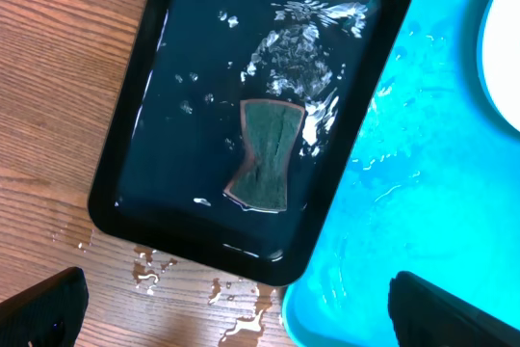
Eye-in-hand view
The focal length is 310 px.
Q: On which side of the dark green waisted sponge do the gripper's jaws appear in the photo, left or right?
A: Left.
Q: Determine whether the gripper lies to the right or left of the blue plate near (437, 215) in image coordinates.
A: Left.
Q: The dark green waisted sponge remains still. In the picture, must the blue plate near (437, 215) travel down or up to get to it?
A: Up.
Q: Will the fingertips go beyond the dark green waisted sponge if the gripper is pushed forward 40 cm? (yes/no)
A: Yes.
